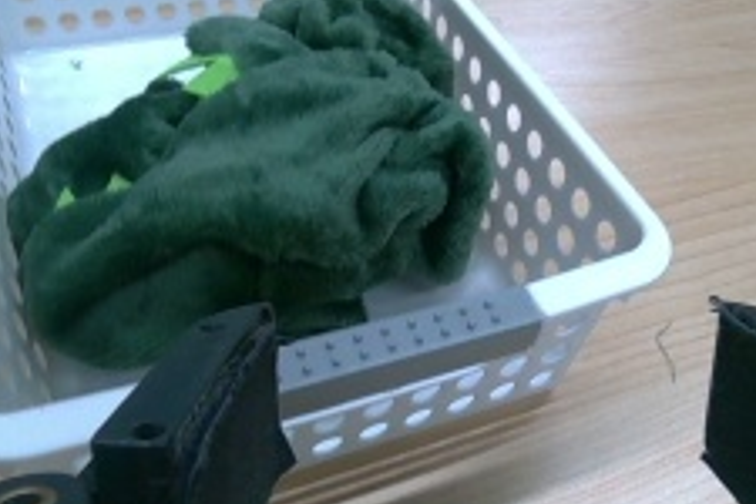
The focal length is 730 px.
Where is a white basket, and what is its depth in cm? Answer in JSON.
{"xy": [45, 25], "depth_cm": 31.8}
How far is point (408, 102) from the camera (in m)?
0.20
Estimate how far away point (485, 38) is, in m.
0.24
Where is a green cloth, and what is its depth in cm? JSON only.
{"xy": [287, 189], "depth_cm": 17.5}
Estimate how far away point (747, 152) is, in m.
0.34
